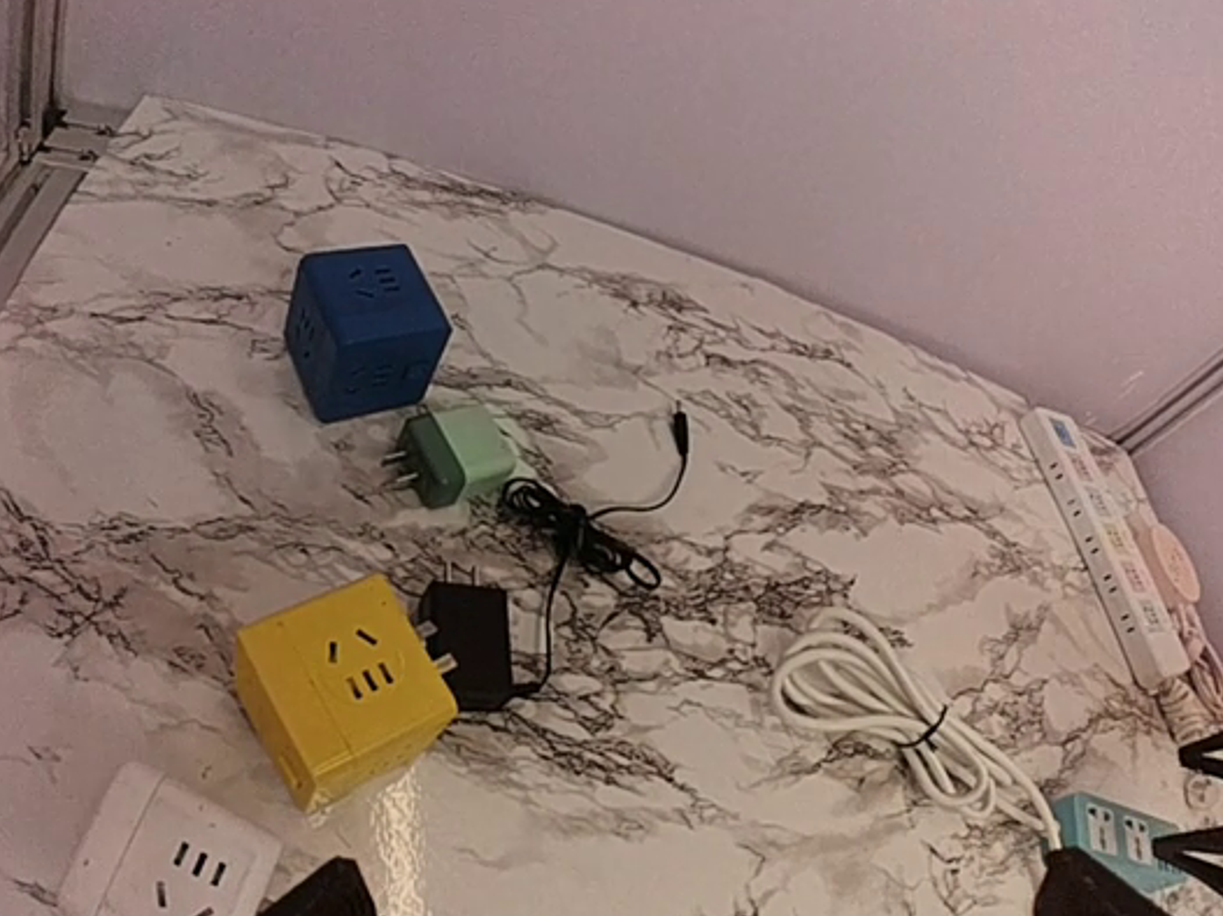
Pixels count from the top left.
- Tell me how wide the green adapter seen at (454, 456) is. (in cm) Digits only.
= 5.2
